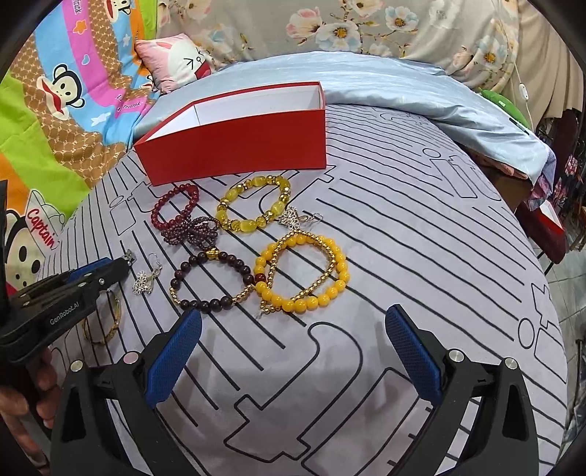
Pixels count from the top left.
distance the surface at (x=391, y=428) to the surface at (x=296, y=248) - 5.4 inches
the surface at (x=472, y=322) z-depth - 4.4 inches
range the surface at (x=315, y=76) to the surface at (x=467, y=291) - 23.5 inches
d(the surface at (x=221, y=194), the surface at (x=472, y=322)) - 9.7 inches
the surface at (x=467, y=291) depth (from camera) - 5.0 inches
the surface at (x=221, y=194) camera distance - 8.7 inches
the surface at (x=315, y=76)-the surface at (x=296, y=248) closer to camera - the surface at (x=296, y=248)
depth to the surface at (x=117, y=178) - 11.9 inches
